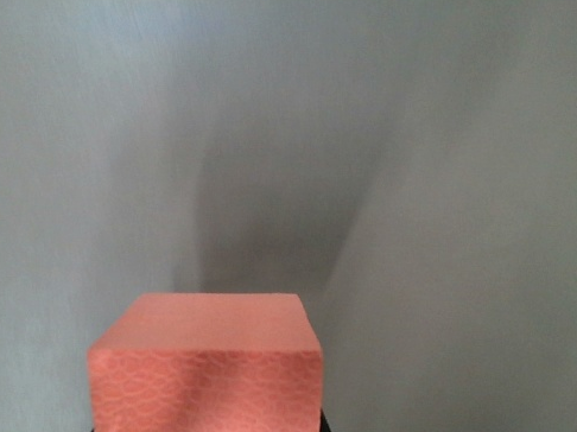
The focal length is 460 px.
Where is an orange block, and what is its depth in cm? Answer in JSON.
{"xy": [208, 380], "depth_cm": 11.2}
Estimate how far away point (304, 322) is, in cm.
13.6
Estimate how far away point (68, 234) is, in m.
0.212
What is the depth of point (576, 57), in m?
0.214
